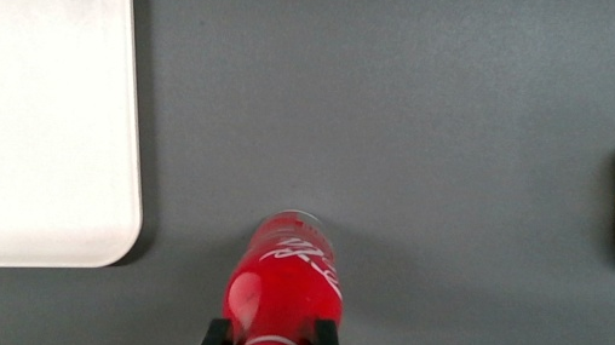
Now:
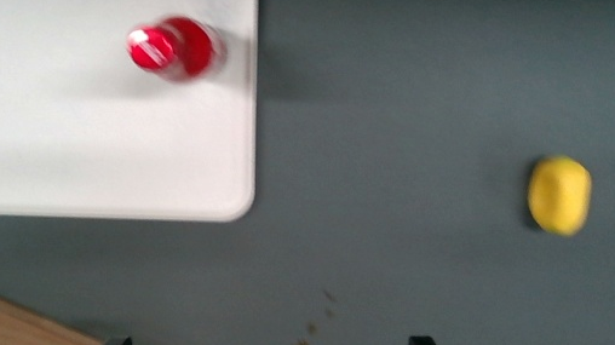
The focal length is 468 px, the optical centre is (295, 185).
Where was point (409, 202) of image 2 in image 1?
[405, 227]
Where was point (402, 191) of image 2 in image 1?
[391, 209]
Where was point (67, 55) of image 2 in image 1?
out of view
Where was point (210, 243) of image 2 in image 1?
[85, 306]
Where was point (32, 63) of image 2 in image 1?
out of view
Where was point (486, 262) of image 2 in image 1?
[549, 327]
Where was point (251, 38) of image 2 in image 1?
out of view
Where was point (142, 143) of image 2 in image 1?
out of view
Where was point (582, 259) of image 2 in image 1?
out of view
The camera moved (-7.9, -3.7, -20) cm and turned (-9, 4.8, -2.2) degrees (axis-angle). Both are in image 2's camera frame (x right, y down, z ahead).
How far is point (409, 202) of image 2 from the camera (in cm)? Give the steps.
Match in image 1: (405, 227)
Lens distortion: small
With the camera's turn undone = (405, 227) rotated by (9, -4.8, 2.2) degrees = (364, 157)
Shift in x = 364 − 409 = -45 px
Pixels from centre = 364 − 295 = 69 px
Depth = (focal length × move right − pixels from centre × move ahead) / shift = (468 × (-7.9) − 69 × (-20)) / (-45) = (-3697.2 − (-1380)) / (-45) = -2317.2 / (-45) = 51.5 cm
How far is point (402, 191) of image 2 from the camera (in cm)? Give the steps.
Match in image 1: (391, 209)
Lens distortion: small
With the camera's turn undone = (391, 209) rotated by (9, -4.8, 2.2) degrees = (351, 138)
Shift in y = 138 − 191 = -53 px
Pixels from centre = 138 − 185 = -47 px
Depth = (focal length × move down − pixels from centre × move ahead) / shift = (468 × (-3.7) − (-47) × (-20)) / (-53) = (-1731.6 − 940) / (-53) = -2671.6 / (-53) = 50.4 cm
